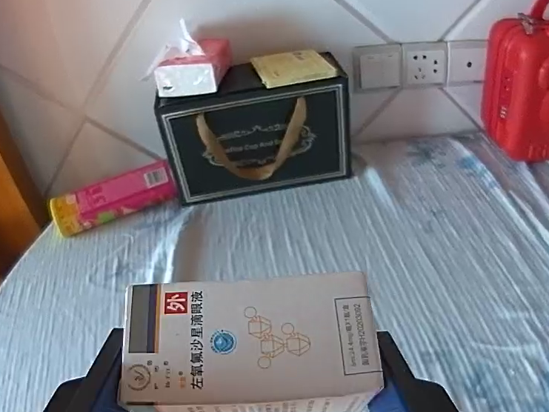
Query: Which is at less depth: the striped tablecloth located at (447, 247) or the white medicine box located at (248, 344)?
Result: The white medicine box.
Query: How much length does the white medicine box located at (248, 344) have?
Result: Probably 5.8 centimetres.
